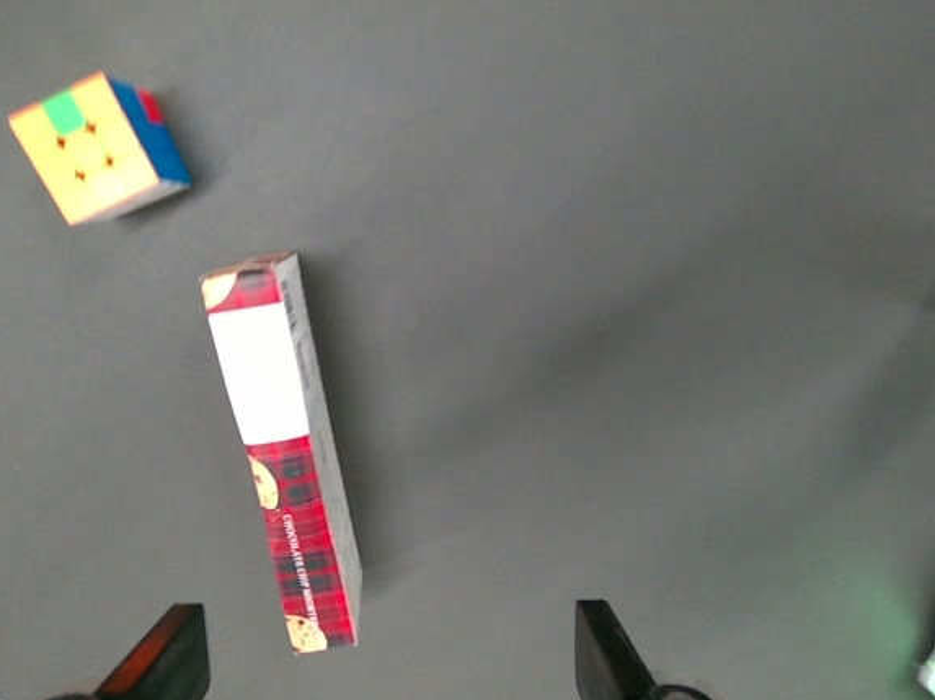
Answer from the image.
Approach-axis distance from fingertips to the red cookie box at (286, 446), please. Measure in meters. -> 0.196 meters
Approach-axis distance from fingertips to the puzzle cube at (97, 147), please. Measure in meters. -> 0.195 meters
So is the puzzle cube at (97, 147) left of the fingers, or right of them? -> Left
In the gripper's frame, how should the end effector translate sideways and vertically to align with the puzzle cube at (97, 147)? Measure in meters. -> 0.162 meters left, then 0.155 meters up
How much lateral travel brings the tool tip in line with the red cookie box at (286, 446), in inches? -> 2.7 inches left
